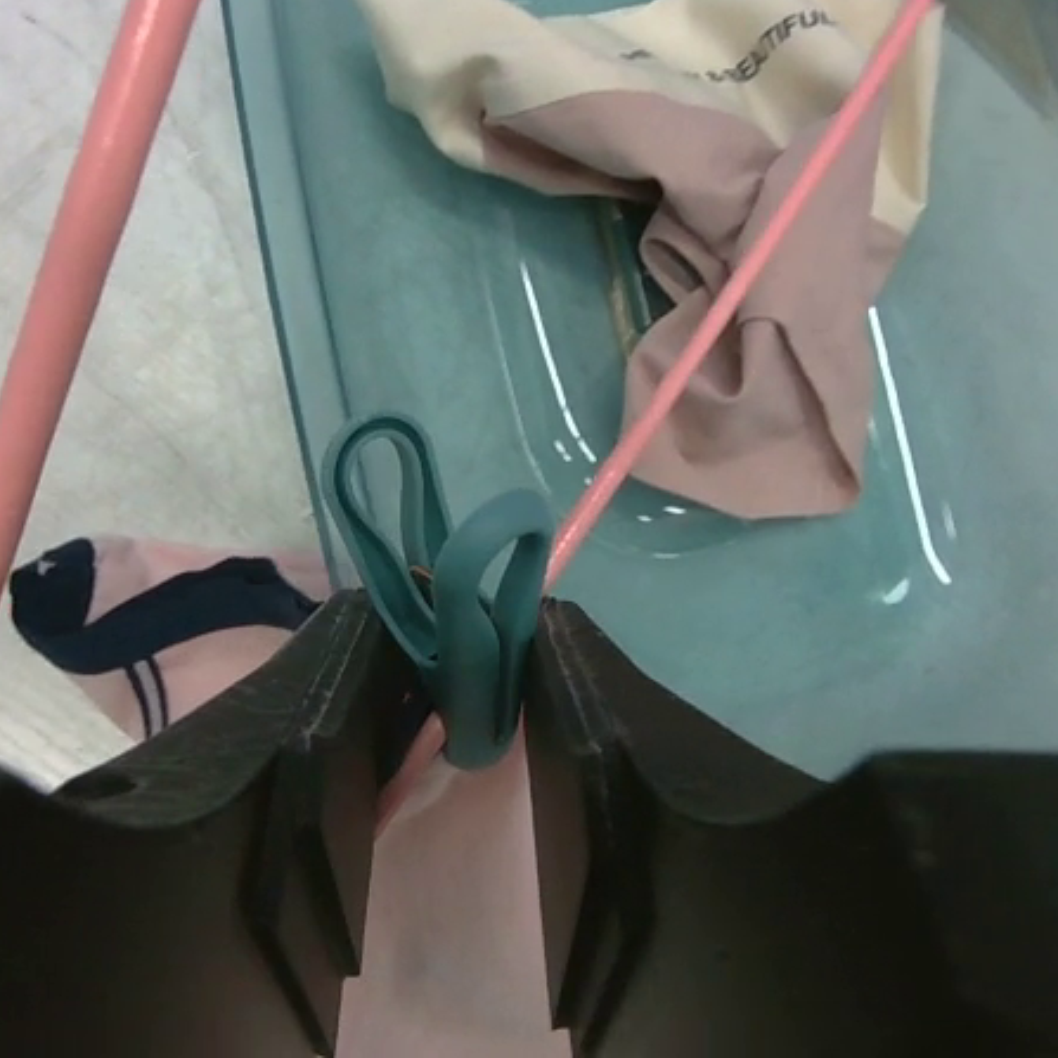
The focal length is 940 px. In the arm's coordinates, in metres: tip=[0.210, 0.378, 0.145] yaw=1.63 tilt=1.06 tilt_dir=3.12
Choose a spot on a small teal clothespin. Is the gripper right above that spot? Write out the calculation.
Small teal clothespin: at (465, 637)
Going straight down, the gripper lands at: (438, 604)
Offset right in the image ≈ 0.001 m
Offset up in the image ≈ -0.006 m
Image right, in the arm's axes = (cos(yaw), sin(yaw)) = (cos(1.63), sin(1.63)) = (-0.059, 0.998)
Image up, in the arm's axes = (-sin(yaw), cos(yaw)) = (-0.998, -0.059)
Move = offset right · image right + offset up · image up = 0.001 · (-0.059, 0.998) + (-0.006) · (-0.998, -0.059) = (0.006, 0.001) m
Target = tip + move = (0.210, 0.378) + (0.006, 0.001) = (0.216, 0.379) m
Distance to move = √(0.006² + 0.001²) = 0.006 m
Lined up (within 0.02 m)? 0.006 < 0.02, so yes
